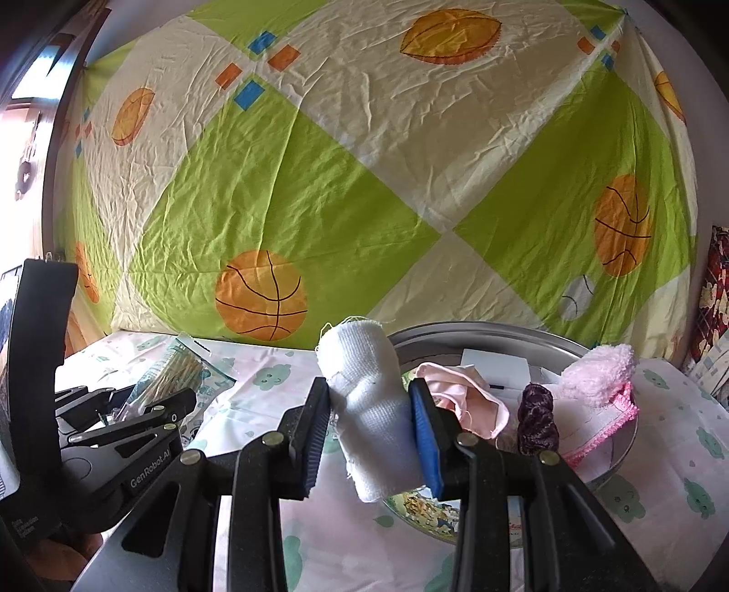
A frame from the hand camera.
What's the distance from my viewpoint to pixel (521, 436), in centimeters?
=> Roughly 16.6 cm.
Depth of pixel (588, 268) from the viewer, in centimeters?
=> Roughly 30.9 cm.
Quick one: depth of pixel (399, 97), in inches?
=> It's 10.2 in away.
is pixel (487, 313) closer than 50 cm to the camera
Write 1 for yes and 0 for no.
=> 1
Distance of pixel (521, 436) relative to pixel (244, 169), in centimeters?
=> Roughly 41.3 cm in a straight line.
